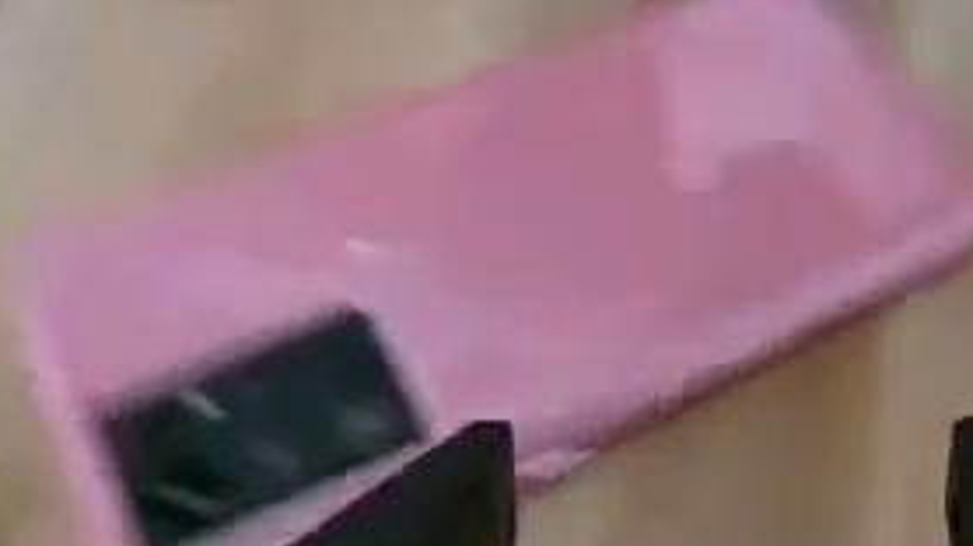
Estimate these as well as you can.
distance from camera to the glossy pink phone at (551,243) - 19.2 centimeters.
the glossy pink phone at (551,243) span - 15.9 centimeters.
